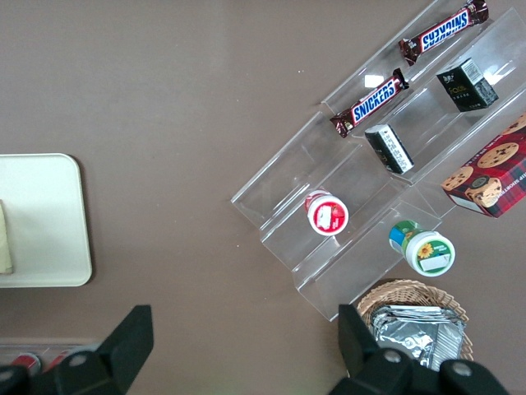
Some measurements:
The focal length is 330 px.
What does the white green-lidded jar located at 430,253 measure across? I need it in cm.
4.6 cm
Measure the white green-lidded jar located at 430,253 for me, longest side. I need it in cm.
8.7 cm
